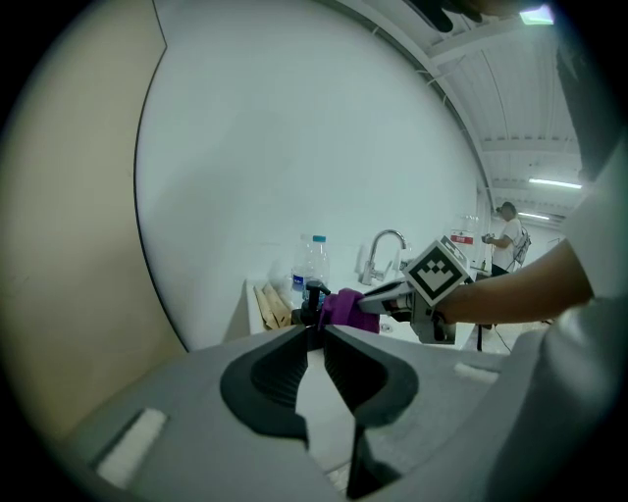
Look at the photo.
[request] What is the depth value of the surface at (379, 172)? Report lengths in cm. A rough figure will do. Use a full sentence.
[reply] The camera is separated from the surface at (379, 172) by 65 cm.
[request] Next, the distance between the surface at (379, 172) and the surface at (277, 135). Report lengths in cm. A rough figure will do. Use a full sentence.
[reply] The distance from the surface at (379, 172) to the surface at (277, 135) is 50 cm.
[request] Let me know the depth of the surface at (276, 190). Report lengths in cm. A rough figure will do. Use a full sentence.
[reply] The surface at (276, 190) lies at roughly 47 cm from the camera.
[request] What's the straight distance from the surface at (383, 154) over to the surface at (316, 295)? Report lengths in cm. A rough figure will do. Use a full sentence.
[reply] The straight-line distance between the surface at (383, 154) and the surface at (316, 295) is 77 cm.
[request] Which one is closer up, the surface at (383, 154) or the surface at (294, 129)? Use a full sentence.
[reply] Between the surface at (294, 129) and the surface at (383, 154), the nearer to the camera turns out to be the surface at (294, 129).
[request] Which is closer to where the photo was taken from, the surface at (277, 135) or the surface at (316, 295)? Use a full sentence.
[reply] Between the surface at (277, 135) and the surface at (316, 295), the one more in the foreground is the surface at (316, 295).
